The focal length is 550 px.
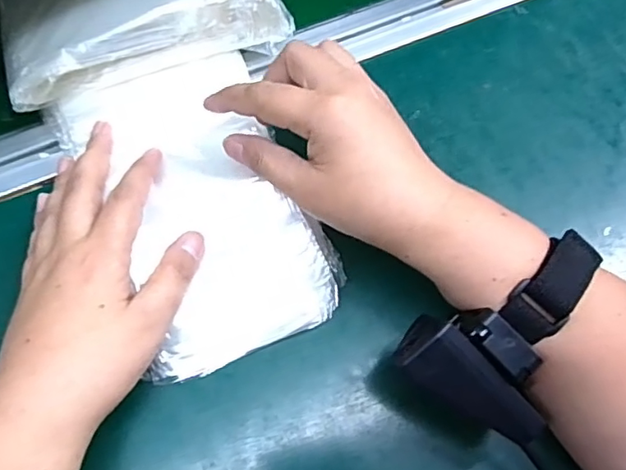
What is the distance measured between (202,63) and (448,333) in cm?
23.5

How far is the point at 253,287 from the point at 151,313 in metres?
0.062

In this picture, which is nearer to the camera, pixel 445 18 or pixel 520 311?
pixel 520 311

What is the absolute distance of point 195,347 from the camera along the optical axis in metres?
0.295

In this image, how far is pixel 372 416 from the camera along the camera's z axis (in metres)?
0.291

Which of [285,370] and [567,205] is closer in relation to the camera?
[285,370]

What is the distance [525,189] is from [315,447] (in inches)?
8.10

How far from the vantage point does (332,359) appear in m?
0.301

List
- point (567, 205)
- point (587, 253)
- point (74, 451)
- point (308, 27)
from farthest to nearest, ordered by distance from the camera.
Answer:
1. point (308, 27)
2. point (567, 205)
3. point (587, 253)
4. point (74, 451)

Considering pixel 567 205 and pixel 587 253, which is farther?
pixel 567 205

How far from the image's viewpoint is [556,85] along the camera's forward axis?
1.264 ft

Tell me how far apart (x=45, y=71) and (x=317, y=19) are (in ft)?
0.628

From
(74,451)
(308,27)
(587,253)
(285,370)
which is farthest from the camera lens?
(308,27)

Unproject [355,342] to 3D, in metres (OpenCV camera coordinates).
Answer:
(0.024, 0.060, 0.306)

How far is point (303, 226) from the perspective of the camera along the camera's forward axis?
309 millimetres

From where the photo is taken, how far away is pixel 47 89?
31.8 cm

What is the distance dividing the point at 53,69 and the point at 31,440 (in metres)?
0.205

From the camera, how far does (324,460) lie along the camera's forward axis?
0.928 ft

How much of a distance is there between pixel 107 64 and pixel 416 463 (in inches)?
11.08

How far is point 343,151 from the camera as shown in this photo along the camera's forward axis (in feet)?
0.843

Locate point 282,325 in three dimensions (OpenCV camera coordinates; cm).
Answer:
(-1.7, 5.0, 30.0)

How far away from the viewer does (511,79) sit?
388mm

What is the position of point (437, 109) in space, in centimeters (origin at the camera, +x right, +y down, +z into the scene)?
(8.5, -8.6, 37.3)
